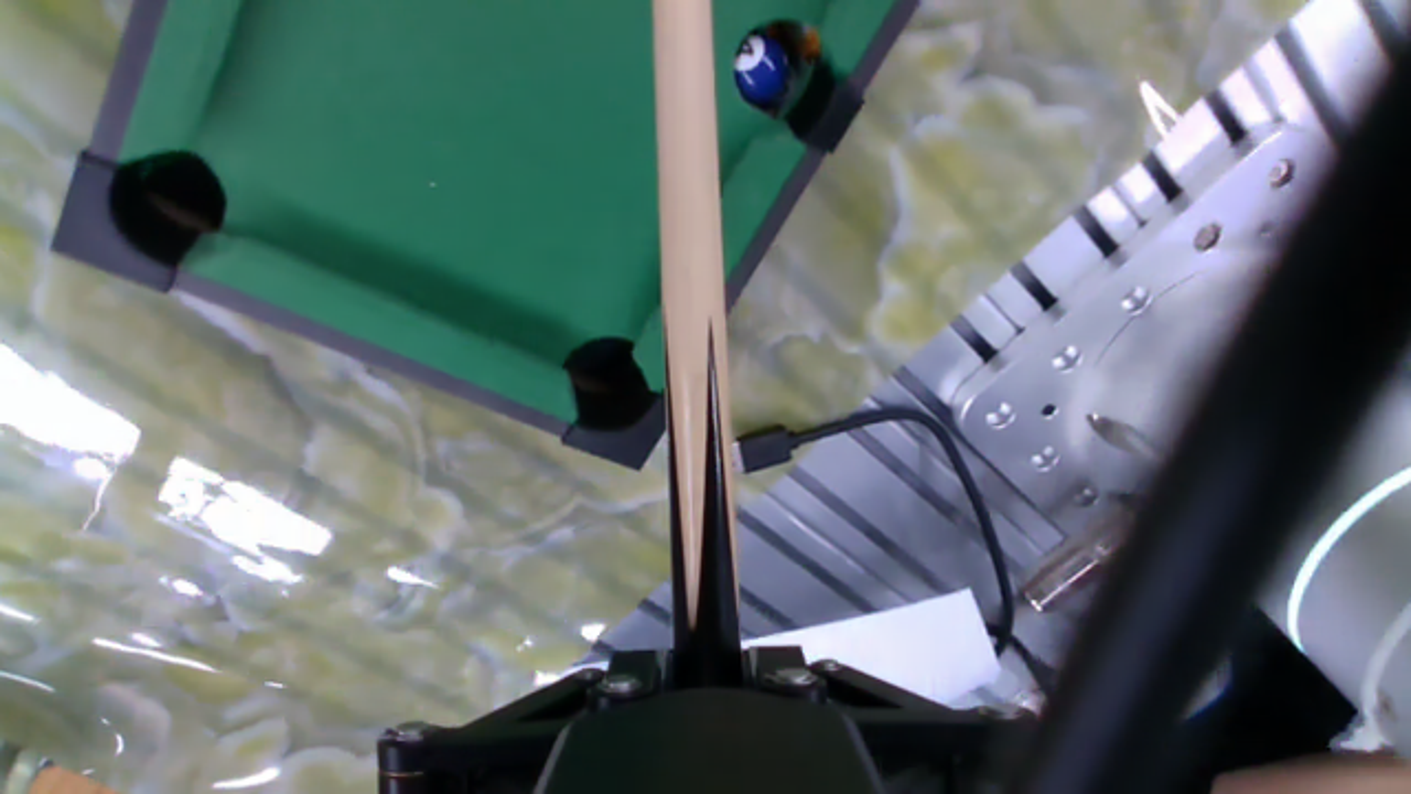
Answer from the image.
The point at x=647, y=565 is zero centimetres above the table.
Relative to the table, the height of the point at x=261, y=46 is six centimetres.
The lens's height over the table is forty-four centimetres.
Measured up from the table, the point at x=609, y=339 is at six centimetres.
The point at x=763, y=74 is five centimetres above the table.
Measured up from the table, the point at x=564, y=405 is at seven centimetres.
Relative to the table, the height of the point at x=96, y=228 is eight centimetres.
